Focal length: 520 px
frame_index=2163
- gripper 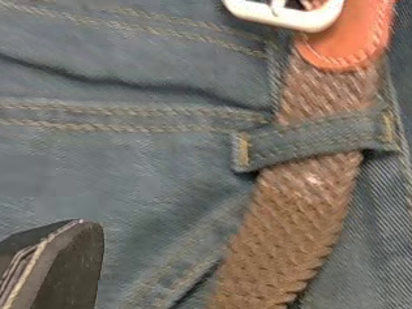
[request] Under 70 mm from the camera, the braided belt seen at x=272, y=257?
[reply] Nope.
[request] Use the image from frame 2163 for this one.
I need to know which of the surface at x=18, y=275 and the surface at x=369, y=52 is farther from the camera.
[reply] The surface at x=369, y=52.
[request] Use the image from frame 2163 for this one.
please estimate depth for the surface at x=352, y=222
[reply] Approx. 157 mm.
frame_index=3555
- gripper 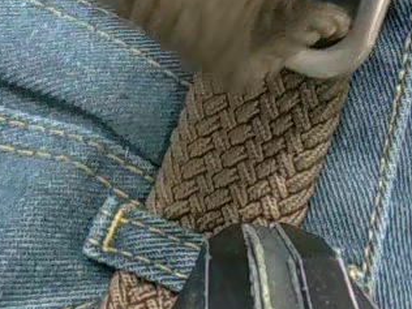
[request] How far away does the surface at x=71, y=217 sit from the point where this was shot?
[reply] Approx. 100 mm.
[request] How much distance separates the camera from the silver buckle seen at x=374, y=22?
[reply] Approx. 87 mm.
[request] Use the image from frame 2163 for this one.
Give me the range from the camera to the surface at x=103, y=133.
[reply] Approx. 186 mm.
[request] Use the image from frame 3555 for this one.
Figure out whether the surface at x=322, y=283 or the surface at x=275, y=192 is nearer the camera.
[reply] The surface at x=322, y=283.
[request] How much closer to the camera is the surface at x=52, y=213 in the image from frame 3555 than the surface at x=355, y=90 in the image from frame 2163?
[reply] 67 mm.
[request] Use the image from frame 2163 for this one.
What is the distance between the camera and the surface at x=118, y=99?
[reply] Approx. 189 mm.
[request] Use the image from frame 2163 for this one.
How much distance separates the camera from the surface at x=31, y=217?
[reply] Approx. 176 mm.
